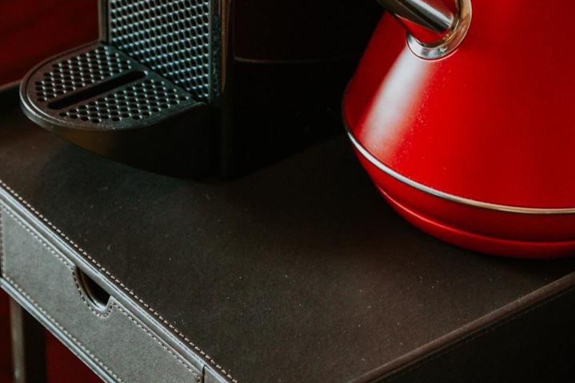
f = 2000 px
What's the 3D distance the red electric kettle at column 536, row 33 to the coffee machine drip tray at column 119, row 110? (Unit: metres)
0.232m
